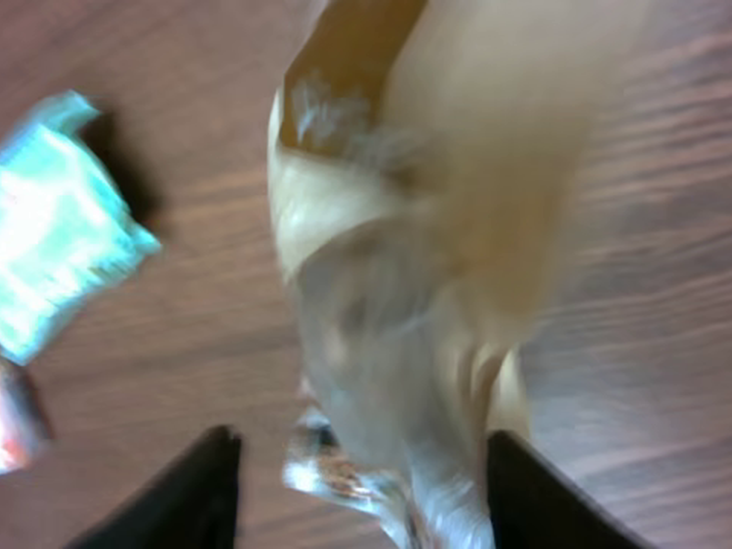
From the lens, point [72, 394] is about 264 millimeters away.
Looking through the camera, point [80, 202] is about 195 millimeters away.
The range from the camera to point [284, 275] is 226 millimeters.
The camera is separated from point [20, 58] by 222 millimeters.
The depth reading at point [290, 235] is 211 millimeters.
